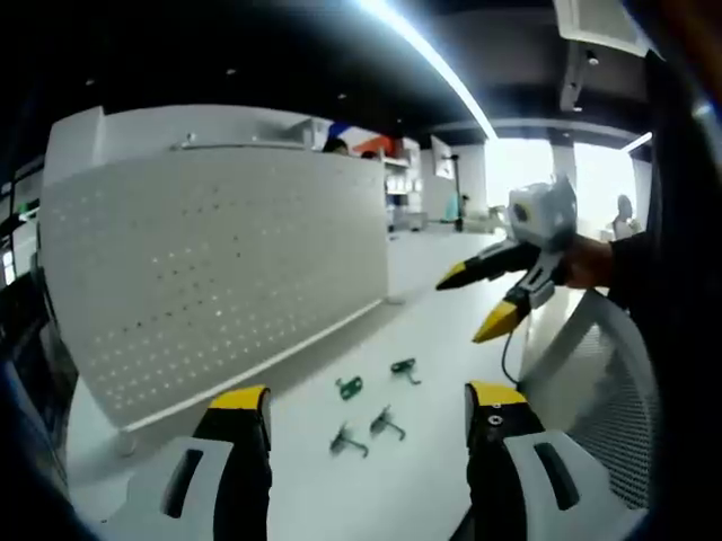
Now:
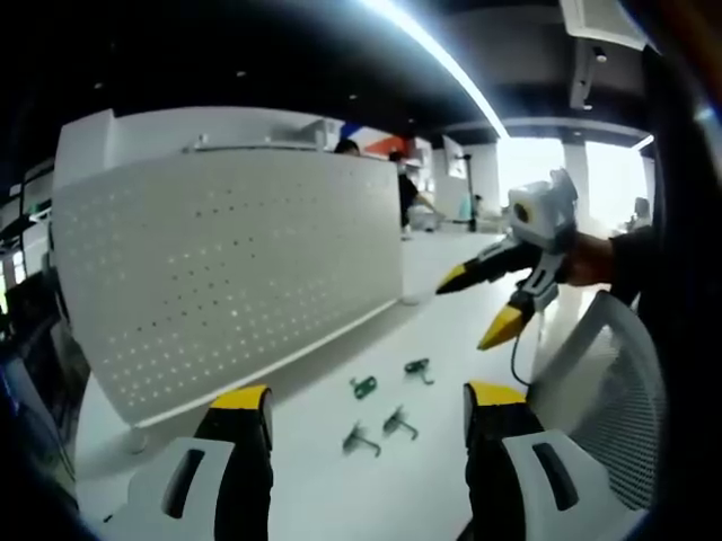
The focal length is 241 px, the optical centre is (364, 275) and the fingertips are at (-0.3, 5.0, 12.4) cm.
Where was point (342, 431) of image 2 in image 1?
[330, 432]
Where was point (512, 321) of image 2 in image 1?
[506, 317]
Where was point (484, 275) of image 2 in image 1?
[483, 273]
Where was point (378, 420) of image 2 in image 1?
[365, 421]
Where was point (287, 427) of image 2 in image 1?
[274, 429]
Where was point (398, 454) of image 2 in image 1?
[386, 455]
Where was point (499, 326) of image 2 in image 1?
[492, 321]
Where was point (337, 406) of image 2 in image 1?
[324, 407]
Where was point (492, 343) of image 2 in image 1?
[486, 337]
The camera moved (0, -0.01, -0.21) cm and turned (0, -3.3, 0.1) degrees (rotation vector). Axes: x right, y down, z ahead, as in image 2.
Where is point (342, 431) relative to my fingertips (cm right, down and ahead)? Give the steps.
Match in image 1: (330, 432)
Lens distortion: too large to triangulate
Depth by eye ≈ 25.4 cm
Right of the camera ≈ -2.7 cm
Down from the camera ≈ 19.5 cm
From the fingertips = (right, down, depth) − fingertips = (-2.7, 19.5, 25.4) − (-0.3, 5.0, 12.4) = (-2.4, 14.5, 13.0) cm
Would closing now pinch that exact spot? no
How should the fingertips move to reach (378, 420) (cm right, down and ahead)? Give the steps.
Match in image 1: (365, 421)
Lens distortion: too large to triangulate
Depth by eye ≈ 26.9 cm
Right of the camera ≈ 1.8 cm
Down from the camera ≈ 18.7 cm
From the fingertips = (right, down, depth) − fingertips = (1.8, 18.7, 26.9) − (-0.3, 5.0, 12.4) = (2.1, 13.7, 14.5) cm
Would closing now pinch that exact spot? no
